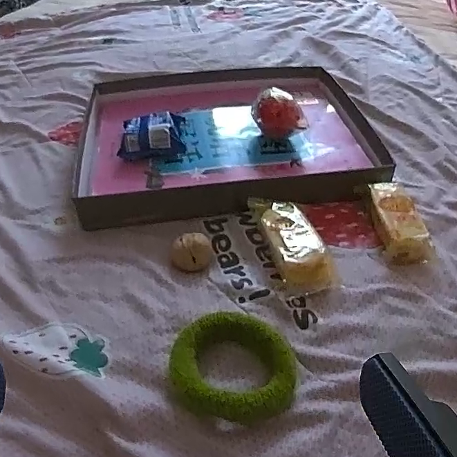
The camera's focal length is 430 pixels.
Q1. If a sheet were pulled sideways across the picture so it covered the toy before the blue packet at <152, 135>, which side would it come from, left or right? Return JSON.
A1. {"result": "right"}

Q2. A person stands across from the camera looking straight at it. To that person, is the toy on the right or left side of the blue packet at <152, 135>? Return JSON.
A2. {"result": "left"}

